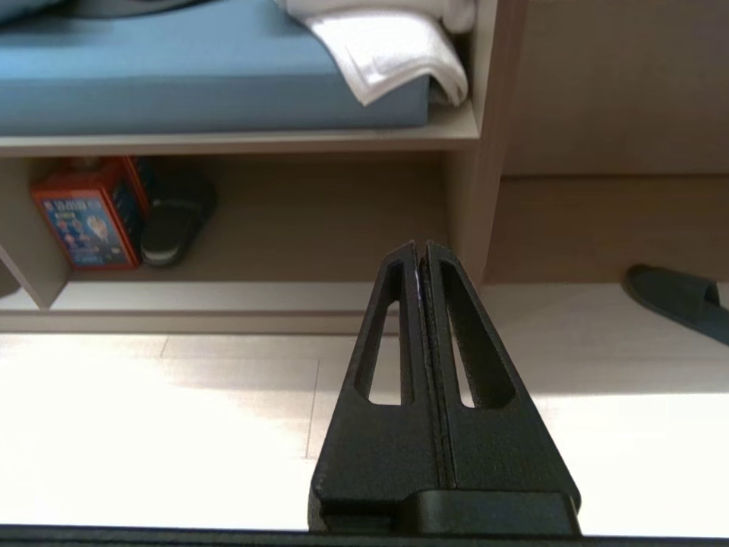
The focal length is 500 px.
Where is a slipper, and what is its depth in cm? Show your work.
Location: (680, 295)
Edges: (688, 327), (710, 280)
Size in the image = √((710 - 688)² + (327 - 280)²) = 52 px
Real size ≈ 10.0 cm
Distance = focal length · real size / size in the image = 500 · 10.0 / 52 = 96.2 cm
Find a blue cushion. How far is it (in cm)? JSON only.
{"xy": [213, 65], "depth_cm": 64.8}
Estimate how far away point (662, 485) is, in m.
0.766
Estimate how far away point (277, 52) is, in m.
0.653
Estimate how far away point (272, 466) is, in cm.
80.7
